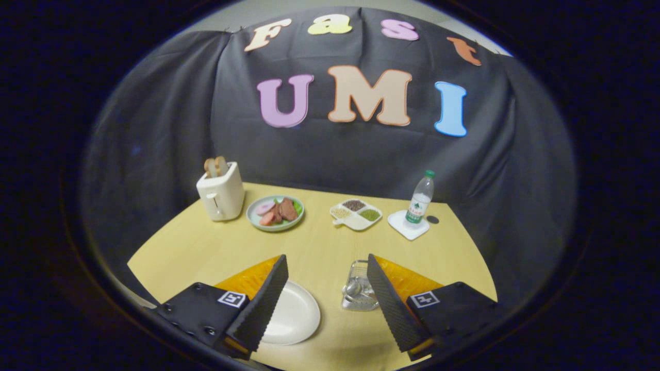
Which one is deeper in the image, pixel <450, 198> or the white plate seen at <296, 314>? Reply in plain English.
Pixel <450, 198>, it's more distant.
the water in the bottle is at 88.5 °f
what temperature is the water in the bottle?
the water in the bottle is at 88.5 °f.
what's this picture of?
a two-fingered gripper is held over a light wooden table set with a toaster, some food and a bottle, with a dark cloth and colorful letters behind it.
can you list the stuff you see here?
there's a white toaster with bread in it, a plate of food, a divided dish, a bottle on a white coaster, an empty white plate, a clear shiny container, a gripper, and big letters on a dark cloth.
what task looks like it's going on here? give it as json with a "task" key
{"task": "preparing or serving food at a table with a gripper"}
